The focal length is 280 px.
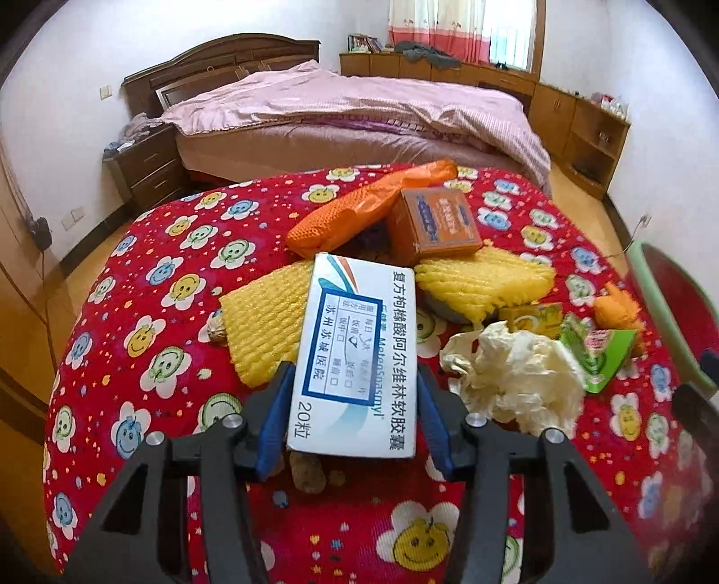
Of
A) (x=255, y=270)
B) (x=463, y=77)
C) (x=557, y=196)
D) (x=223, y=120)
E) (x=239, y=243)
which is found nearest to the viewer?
(x=255, y=270)

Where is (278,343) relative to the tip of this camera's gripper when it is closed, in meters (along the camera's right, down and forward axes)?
(-0.038, -0.012, 0.001)

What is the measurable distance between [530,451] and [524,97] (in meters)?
3.233

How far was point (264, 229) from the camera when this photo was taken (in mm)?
236

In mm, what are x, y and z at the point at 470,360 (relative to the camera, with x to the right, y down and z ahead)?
(58, 32, 128)

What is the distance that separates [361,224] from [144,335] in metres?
0.176

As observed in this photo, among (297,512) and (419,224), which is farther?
(419,224)

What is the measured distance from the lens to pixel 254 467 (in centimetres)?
6.2

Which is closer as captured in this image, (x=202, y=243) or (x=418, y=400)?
(x=418, y=400)

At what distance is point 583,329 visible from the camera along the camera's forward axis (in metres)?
0.153

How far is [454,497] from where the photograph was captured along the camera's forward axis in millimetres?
98

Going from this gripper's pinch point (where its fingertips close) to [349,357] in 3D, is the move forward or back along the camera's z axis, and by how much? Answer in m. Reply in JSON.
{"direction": "back", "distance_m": 0.024}

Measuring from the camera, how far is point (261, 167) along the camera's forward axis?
1072 mm

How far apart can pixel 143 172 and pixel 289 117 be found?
99.2 centimetres

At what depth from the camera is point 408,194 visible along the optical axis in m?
0.161

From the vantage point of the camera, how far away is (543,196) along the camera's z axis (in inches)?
11.47

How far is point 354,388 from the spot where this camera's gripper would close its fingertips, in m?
0.029

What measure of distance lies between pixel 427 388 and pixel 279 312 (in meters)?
0.088

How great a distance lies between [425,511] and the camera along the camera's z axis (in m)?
0.095

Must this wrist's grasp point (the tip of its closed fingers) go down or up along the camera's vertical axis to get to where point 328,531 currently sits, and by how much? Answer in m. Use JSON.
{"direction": "down", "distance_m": 0.070}

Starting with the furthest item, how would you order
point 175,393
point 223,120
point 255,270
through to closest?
point 223,120
point 255,270
point 175,393

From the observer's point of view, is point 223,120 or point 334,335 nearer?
point 334,335

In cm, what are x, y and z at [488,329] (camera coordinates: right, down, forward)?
(5.8, 1.4, 11.1)

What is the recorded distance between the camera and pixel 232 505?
0.045 meters

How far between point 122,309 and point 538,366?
293 millimetres

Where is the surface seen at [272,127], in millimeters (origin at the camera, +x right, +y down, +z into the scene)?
(-342, -690, 933)

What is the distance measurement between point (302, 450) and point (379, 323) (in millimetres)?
61
